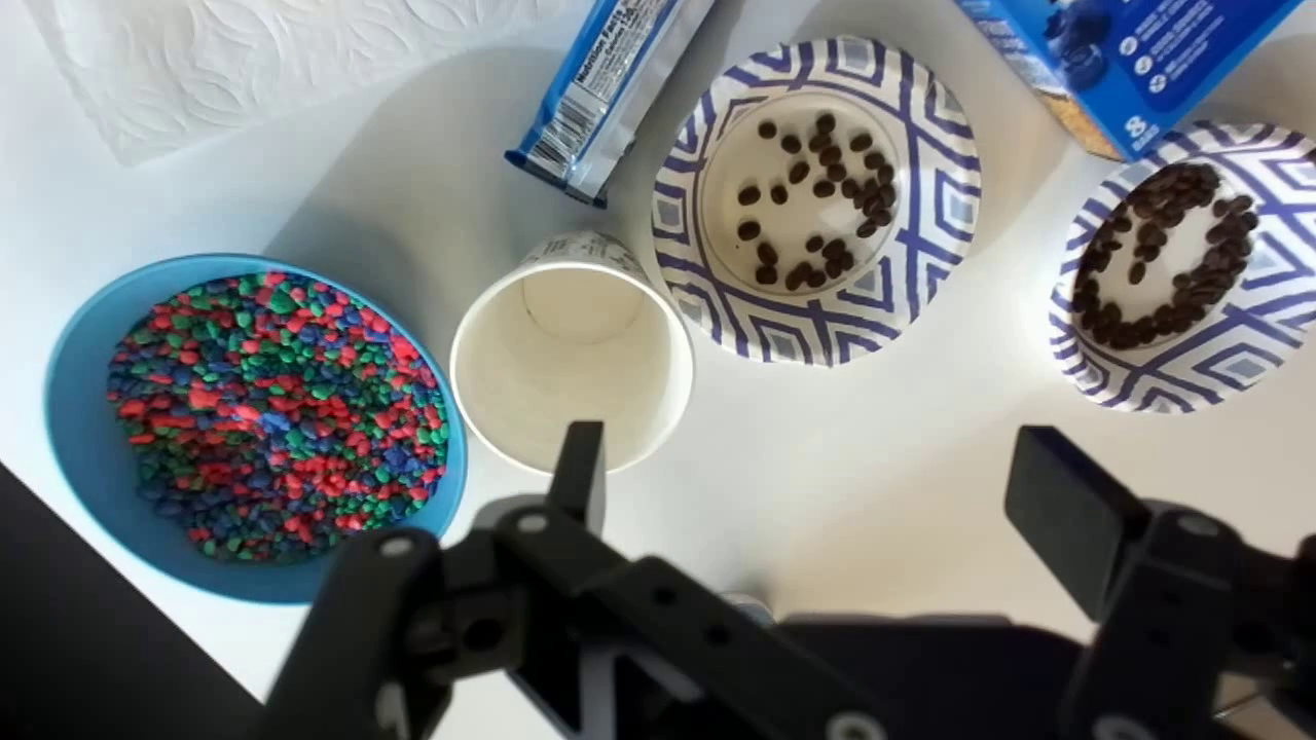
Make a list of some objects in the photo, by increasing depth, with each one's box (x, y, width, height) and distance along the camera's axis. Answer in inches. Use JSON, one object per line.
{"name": "blue cardboard box", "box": [957, 0, 346, 160], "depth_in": 12.4}
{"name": "blue snack bar wrapper", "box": [505, 0, 210, 208], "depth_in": 12.7}
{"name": "white paper towel", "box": [27, 0, 559, 164], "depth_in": 12.8}
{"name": "blue bowl", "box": [44, 254, 423, 349], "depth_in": 13.4}
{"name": "patterned paper bowl", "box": [653, 37, 328, 330], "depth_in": 14.2}
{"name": "white paper cup", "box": [450, 231, 243, 242], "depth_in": 15.2}
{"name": "patterned paper bowl", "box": [1050, 122, 266, 291], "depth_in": 15.3}

